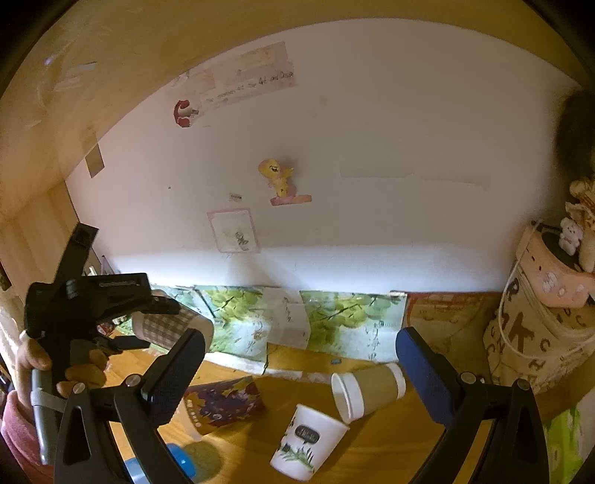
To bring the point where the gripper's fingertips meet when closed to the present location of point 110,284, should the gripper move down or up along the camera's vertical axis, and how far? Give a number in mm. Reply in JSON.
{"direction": "up", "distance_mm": 19}

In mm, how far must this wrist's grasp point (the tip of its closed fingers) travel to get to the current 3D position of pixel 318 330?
276

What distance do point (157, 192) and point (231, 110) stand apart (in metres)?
0.186

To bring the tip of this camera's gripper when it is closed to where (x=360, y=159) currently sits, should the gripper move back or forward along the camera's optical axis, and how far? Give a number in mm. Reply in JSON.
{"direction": "forward", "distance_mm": 85}

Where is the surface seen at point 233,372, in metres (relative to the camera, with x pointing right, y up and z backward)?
(-0.116, -0.188, -0.350)

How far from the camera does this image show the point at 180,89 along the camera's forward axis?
0.198 m

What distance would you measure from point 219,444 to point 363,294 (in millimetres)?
307

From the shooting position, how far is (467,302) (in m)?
0.278

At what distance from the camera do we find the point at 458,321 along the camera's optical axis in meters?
0.302

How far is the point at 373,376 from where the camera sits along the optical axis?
0.247 m

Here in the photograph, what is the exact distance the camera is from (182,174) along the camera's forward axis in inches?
10.80

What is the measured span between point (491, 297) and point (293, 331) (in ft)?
1.137

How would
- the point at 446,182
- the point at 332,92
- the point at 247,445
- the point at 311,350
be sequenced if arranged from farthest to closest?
the point at 311,350 → the point at 247,445 → the point at 446,182 → the point at 332,92

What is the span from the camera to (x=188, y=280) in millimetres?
406

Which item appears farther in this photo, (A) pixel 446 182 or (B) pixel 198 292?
(B) pixel 198 292

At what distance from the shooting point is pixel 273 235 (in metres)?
0.299

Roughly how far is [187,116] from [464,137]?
320 millimetres

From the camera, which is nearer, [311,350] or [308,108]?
[308,108]

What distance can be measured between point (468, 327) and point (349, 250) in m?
0.253

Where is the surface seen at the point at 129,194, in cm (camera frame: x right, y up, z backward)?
(-31.3, 12.4, -31.9)

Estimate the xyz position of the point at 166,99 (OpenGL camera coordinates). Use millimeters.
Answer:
(-179, 216, -208)

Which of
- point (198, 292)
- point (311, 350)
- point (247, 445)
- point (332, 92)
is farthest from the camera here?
point (198, 292)

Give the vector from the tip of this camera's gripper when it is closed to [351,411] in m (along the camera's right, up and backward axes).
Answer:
(0.056, -0.133, -0.088)

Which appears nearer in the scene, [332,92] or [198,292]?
[332,92]

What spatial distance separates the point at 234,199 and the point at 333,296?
192 mm

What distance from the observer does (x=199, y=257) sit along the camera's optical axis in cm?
35.9

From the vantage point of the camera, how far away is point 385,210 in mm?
240
